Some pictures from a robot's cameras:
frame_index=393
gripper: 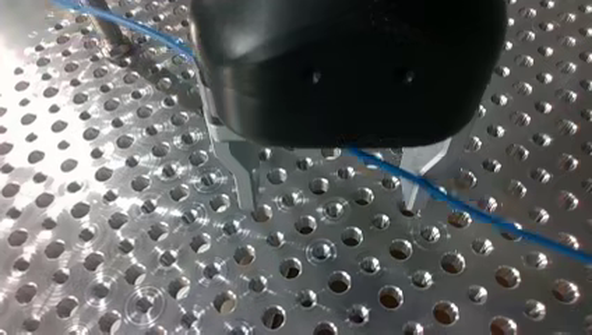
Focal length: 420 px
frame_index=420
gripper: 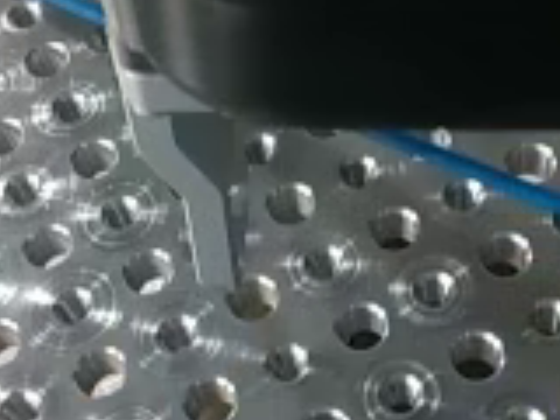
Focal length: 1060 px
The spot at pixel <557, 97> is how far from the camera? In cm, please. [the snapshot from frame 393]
20.5 centimeters
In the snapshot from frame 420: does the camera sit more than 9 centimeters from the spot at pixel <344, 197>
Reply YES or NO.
YES
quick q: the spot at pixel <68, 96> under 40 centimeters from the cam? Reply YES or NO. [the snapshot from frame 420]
YES
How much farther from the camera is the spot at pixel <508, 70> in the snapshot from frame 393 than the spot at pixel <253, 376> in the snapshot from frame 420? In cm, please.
3.9 centimeters
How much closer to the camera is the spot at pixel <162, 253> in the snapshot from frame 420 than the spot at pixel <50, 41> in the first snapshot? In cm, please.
6.6 centimeters
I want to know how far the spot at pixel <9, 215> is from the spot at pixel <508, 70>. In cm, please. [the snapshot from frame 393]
25.2 centimeters
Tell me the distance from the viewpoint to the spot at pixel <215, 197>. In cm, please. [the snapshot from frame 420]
15.1 centimeters
